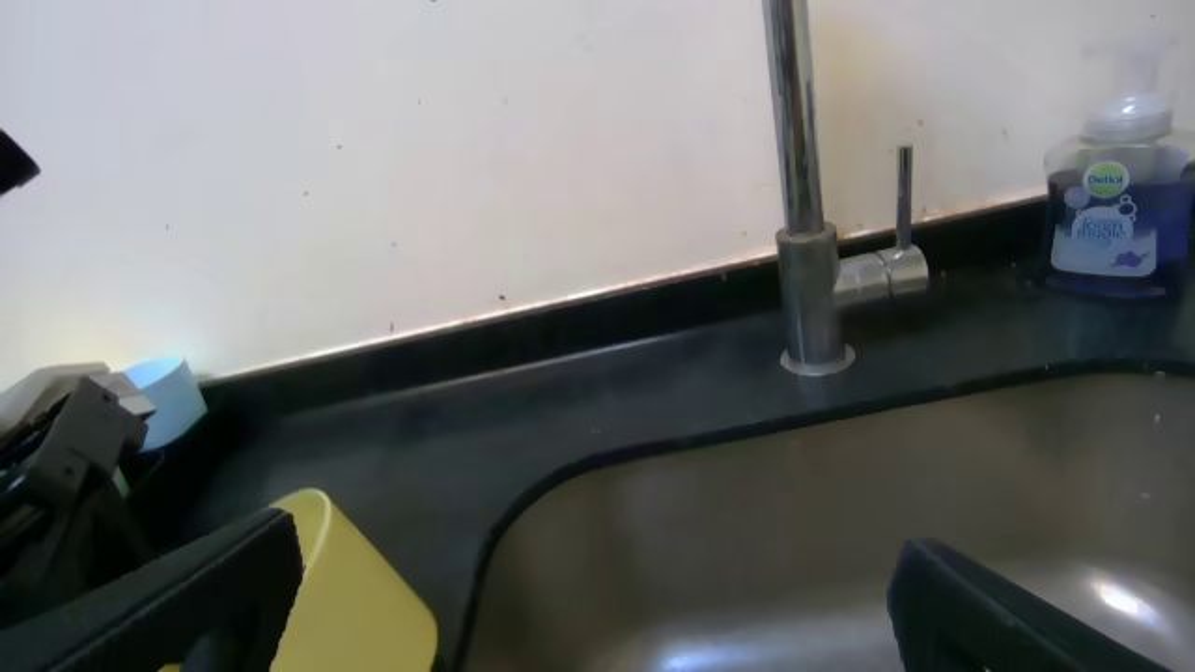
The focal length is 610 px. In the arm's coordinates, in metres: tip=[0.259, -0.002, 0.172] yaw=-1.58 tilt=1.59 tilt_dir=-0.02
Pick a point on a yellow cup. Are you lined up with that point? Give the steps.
Yellow cup: pixel (357, 583)
Where the gripper would land if it went straight down: below the image
Error right in the image ≈ -0.117 m
Error up in the image ≈ 0.089 m
Image right, in the arm's axes = (cos(yaw), sin(yaw)) = (cos(-1.58), sin(-1.58)) = (-0.009, -1.000)
Image up, in the arm's axes = (-sin(yaw), cos(yaw)) = (1.000, -0.009)
Move = error right · image right + error up · image up = -0.117 · (-0.009, -1.000) + 0.089 · (1.000, -0.009) = (0.090, 0.116) m
Target = tip + move = (0.259, -0.002) + (0.090, 0.116) = (0.349, 0.114) m
Distance to move = √(0.090² + 0.116²) = 0.147 m
Lined up (within 0.02 m)? 0.147 ≥ 0.02, so no
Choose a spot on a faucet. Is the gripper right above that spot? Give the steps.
Faucet: pixel (803, 208)
Where the gripper would land if it went straight down: below the image
Error right in the image ≈ 0.117 m
Error up in the image ≈ 0.322 m
Image right, in the arm's axes = (cos(yaw), sin(yaw)) = (cos(-1.58), sin(-1.58)) = (-0.009, -1.000)
Image up, in the arm's axes = (-sin(yaw), cos(yaw)) = (1.000, -0.009)
Move = error right · image right + error up · image up = 0.117 · (-0.009, -1.000) + 0.322 · (1.000, -0.009) = (0.321, -0.120) m
Target = tip + move = (0.259, -0.002) + (0.321, -0.120) = (0.580, -0.122) m
Distance to move = √(0.321² + (-0.120)²) = 0.343 m
Lined up (within 0.02 m)? 0.343 ≥ 0.02, so no
